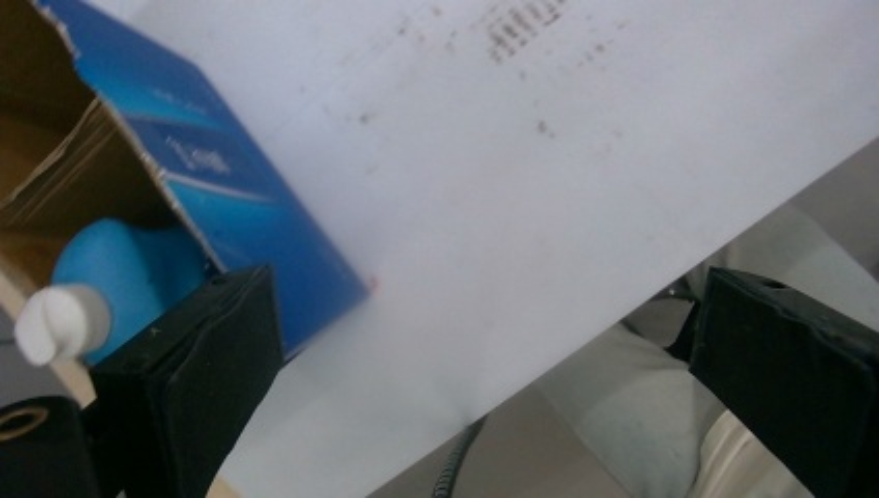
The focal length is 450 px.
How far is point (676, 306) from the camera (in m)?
0.921
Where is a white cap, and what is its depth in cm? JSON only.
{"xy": [57, 324], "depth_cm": 19.1}
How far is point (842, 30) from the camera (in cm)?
33.7
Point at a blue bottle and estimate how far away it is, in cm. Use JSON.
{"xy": [129, 274], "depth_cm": 22.0}
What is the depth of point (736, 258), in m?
0.501
